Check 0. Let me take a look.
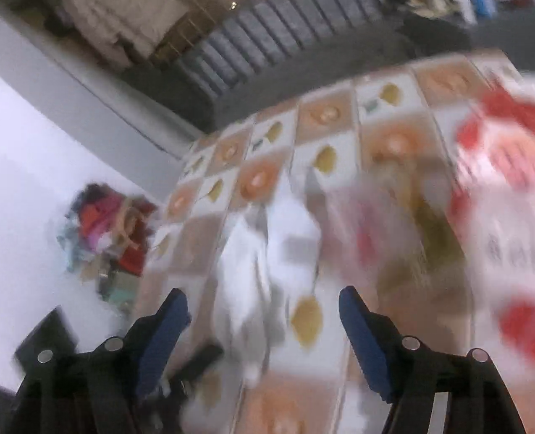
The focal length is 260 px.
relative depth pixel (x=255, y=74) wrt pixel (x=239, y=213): 180.6 cm
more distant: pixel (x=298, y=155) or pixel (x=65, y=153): pixel (x=65, y=153)
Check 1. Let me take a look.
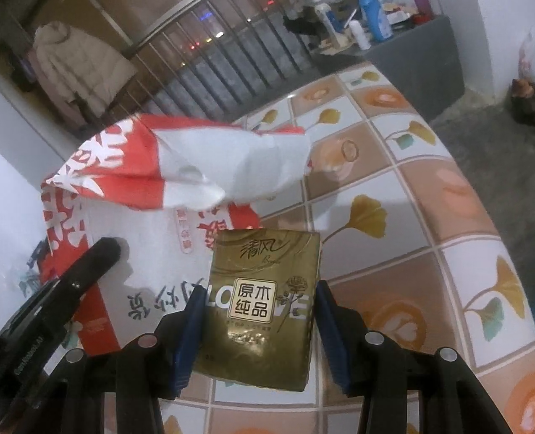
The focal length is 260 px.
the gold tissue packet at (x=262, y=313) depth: 9.6 cm
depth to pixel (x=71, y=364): 5.2 cm
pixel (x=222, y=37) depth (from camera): 180.8 cm
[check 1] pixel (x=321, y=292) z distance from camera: 9.8 cm
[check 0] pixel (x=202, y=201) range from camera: 38.4 cm
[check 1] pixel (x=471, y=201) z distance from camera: 16.0 cm
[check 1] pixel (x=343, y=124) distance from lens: 29.8 cm
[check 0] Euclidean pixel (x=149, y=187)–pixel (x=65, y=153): 49.6 cm
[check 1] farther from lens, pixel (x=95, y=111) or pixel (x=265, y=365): pixel (x=95, y=111)
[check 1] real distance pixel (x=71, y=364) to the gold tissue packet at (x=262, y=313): 7.4 cm
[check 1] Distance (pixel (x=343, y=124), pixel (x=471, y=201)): 18.5 cm
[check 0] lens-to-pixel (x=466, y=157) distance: 16.9 cm
